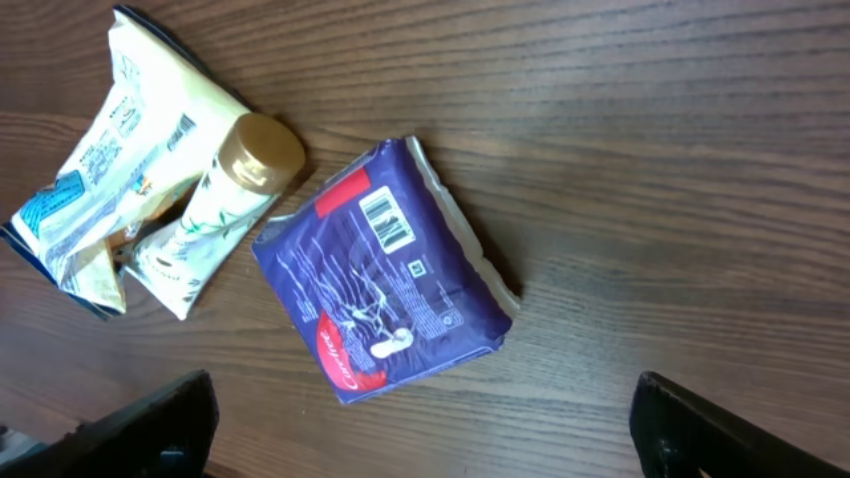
[request] If the packet at (146, 148) tows the purple pack behind it, which way is the pair heading in the image, right or left?
[reply] left
[request] If you swept your eyes up from the bottom edge of the picture, which of the purple pack or the packet at (146, 148) would you come to first?
[reply] the purple pack
[request] If you nudge a selection box from the purple pack to the packet at (146, 148) on this image using arrow keys, do you press right or left?
[reply] left
[request] If this image loads line by line from the bottom up, which of the packet at (146, 148) or the purple pack appears on screen first?
[reply] the purple pack
